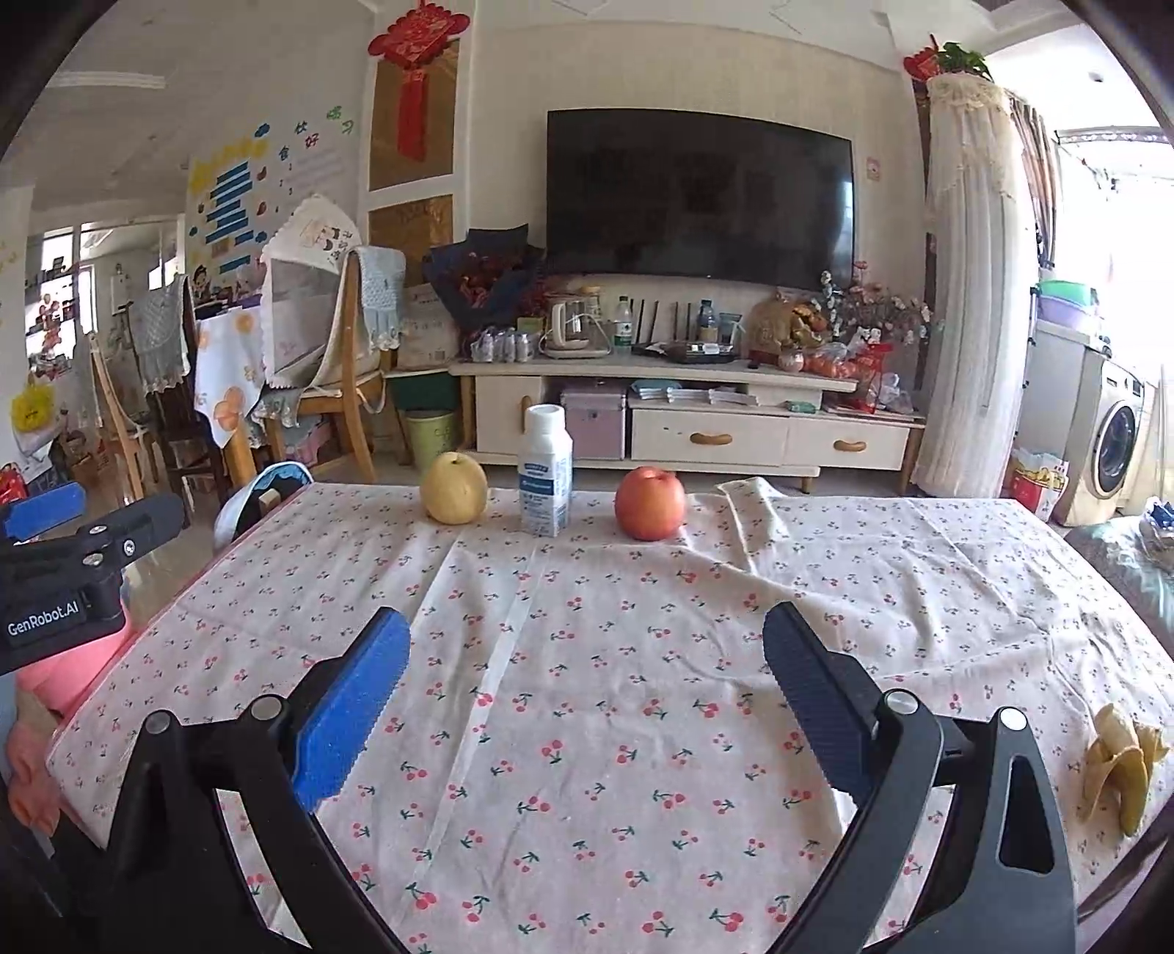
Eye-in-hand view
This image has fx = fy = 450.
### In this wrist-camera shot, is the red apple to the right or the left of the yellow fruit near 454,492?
right

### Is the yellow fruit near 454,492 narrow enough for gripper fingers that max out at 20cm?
Yep

